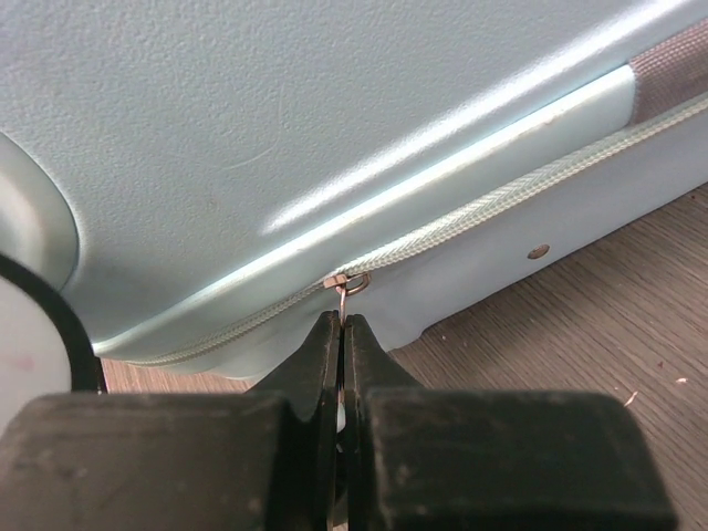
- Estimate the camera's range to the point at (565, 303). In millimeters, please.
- 211 millimeters
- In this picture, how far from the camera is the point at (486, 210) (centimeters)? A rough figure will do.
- 12 centimeters
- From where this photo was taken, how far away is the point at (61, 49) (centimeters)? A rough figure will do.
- 7 centimeters
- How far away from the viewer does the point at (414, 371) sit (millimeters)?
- 233 millimeters
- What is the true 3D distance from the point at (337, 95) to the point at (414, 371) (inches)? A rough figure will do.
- 7 inches
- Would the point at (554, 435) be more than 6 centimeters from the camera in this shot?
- no
